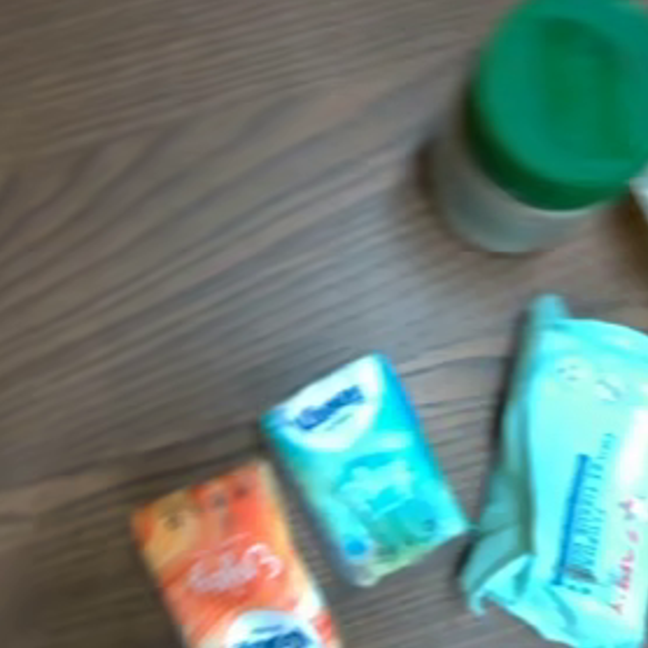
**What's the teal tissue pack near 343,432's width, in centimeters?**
4.8 centimeters

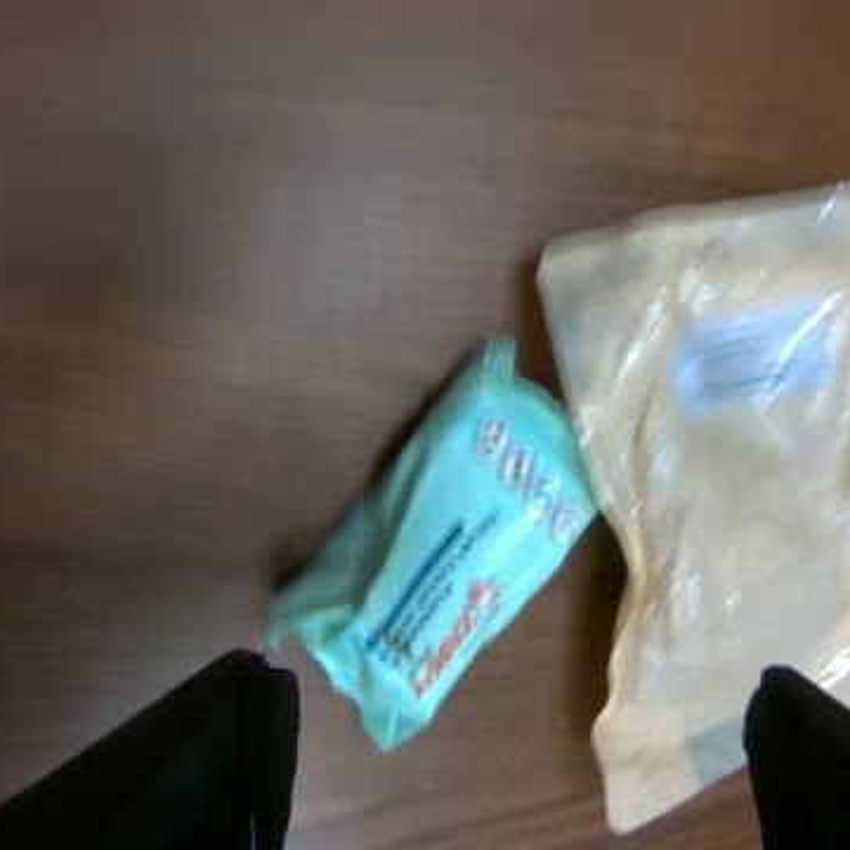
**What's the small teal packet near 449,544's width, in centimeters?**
6.7 centimeters

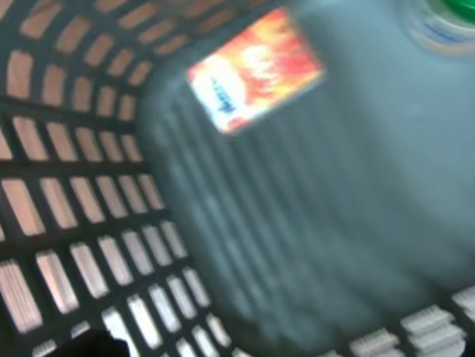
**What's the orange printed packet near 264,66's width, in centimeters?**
5.4 centimeters

